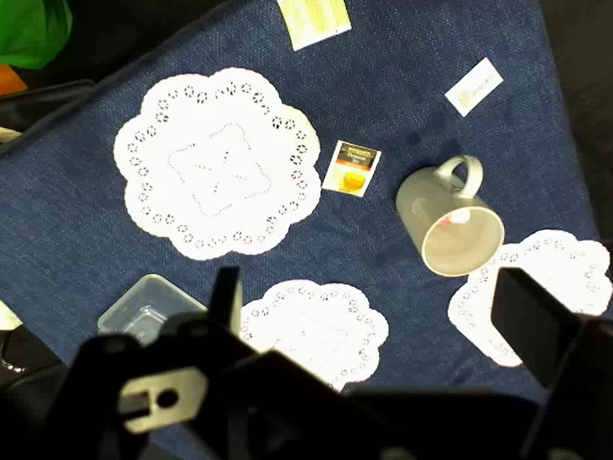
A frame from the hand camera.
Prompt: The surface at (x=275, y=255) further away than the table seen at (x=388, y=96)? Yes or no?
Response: Yes.

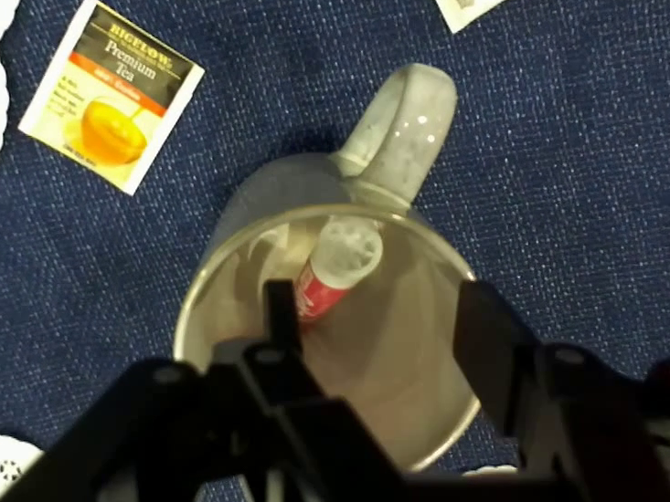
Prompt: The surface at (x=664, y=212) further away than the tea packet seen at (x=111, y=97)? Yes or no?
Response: Yes.

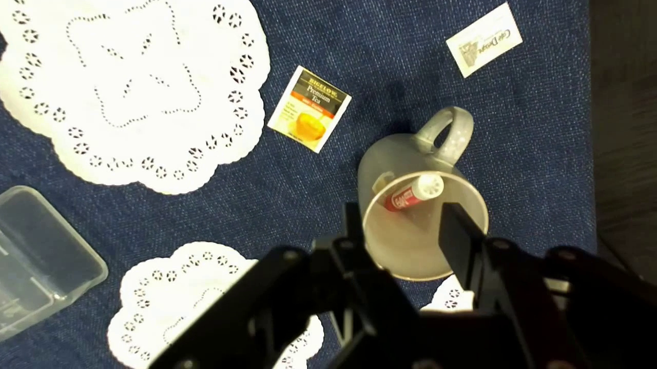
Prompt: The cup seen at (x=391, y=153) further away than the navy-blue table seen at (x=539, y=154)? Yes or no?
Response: No.

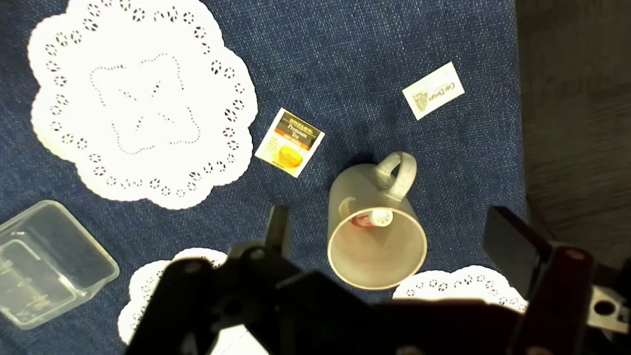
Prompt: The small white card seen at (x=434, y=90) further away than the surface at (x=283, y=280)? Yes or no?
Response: Yes.

